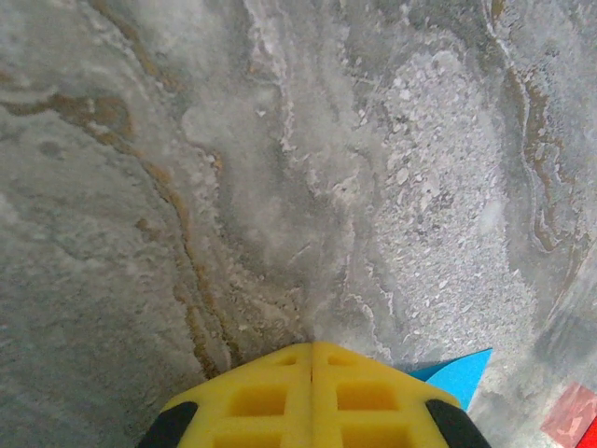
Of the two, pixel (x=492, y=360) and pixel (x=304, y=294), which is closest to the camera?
pixel (x=304, y=294)
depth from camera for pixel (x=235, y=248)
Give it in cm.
7.2 centimetres
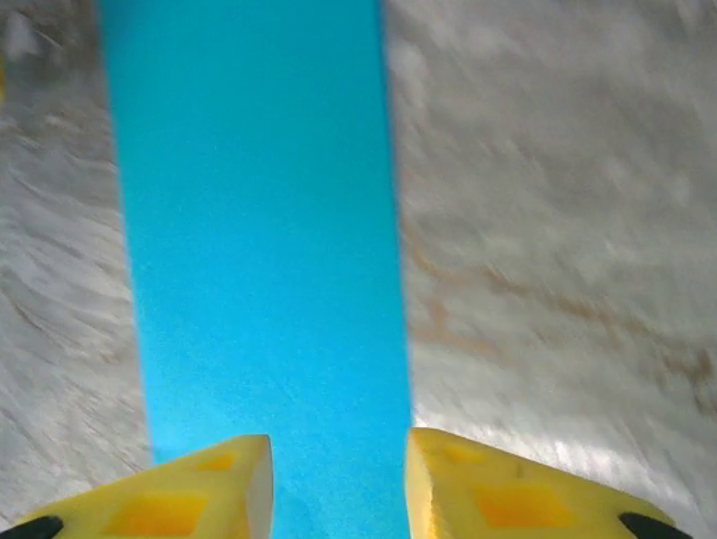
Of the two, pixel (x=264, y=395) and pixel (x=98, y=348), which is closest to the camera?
pixel (x=264, y=395)
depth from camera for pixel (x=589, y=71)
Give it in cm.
10.4 centimetres
